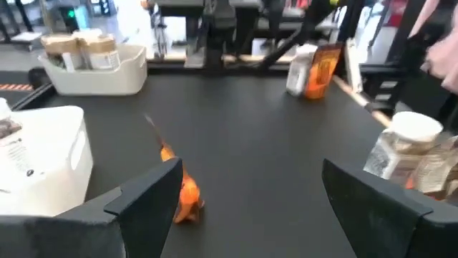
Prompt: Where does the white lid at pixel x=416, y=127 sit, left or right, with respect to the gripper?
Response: right

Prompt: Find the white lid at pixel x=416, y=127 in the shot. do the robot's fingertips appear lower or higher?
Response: lower

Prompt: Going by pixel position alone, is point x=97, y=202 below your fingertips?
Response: yes

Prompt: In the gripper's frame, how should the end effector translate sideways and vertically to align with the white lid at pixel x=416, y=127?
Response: 19.8 cm to the right, 2.9 cm down

